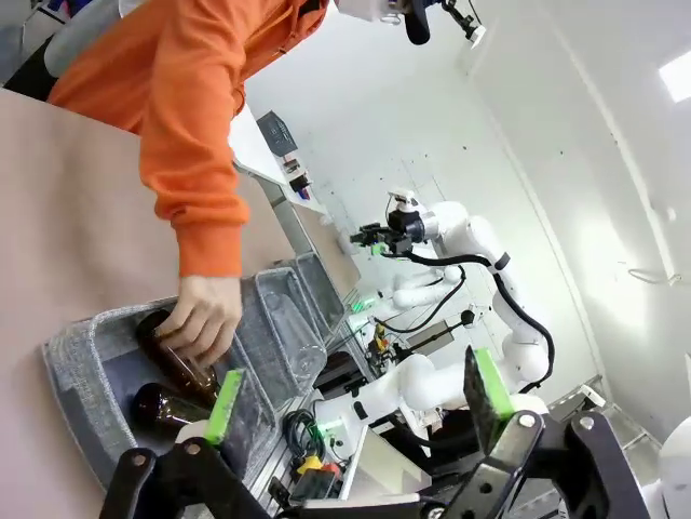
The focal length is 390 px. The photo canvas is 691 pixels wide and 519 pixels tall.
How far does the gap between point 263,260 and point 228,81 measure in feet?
2.017

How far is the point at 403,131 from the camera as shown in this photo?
11.301 feet

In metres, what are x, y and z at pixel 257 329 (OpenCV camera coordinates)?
(-0.138, 0.098, 0.595)

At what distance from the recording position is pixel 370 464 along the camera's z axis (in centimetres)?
116.8

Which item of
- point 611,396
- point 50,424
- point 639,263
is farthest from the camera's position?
point 611,396

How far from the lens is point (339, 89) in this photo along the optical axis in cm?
347.4

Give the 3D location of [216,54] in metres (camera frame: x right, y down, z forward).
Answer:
(-0.162, -0.264, 0.421)

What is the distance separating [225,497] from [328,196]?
3.658 metres

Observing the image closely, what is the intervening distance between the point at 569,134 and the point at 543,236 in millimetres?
1263

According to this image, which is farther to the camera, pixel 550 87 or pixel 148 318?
pixel 550 87

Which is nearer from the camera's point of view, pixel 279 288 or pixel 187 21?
pixel 187 21

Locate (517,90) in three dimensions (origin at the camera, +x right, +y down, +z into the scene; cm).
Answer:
(131.2, -134.2, 258.3)

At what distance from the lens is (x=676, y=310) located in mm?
1746

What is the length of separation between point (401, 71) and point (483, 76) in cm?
77.8

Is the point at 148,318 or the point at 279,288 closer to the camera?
the point at 148,318

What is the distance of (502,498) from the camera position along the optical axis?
6.8 centimetres

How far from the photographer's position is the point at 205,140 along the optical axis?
0.410 meters

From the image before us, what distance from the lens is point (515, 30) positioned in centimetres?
215.4

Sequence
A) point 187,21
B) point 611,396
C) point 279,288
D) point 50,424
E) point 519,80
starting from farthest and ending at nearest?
point 611,396 > point 519,80 > point 279,288 > point 187,21 > point 50,424

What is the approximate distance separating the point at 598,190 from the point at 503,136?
1.299m

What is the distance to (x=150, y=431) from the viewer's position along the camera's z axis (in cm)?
37.7

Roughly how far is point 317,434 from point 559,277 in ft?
10.115

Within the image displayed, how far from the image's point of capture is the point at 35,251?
329 mm
